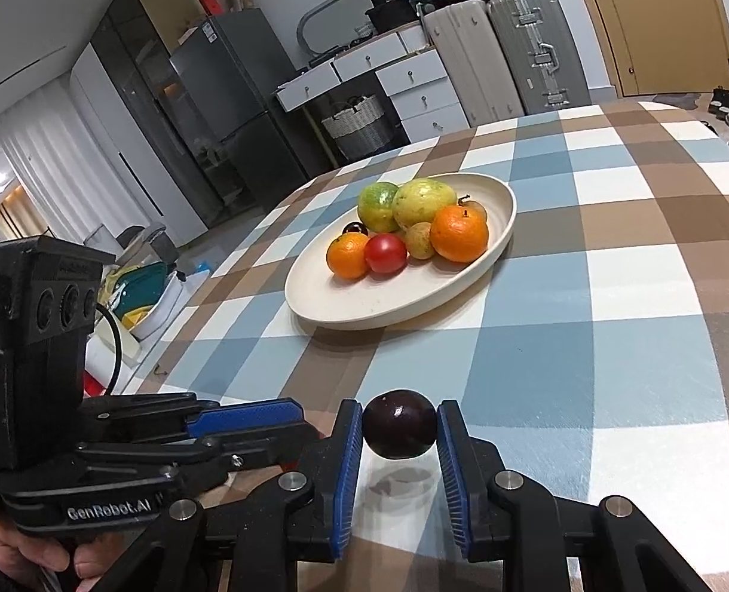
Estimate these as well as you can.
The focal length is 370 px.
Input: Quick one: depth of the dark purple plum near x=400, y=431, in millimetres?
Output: 111 millimetres.
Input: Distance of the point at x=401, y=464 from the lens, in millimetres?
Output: 161 millimetres.
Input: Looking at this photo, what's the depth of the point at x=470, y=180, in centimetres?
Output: 31.4 centimetres.
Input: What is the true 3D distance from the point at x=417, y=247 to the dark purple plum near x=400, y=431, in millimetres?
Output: 178 millimetres.
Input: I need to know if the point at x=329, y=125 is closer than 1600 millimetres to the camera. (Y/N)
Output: N.
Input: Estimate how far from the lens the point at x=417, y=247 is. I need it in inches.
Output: 10.5 inches.
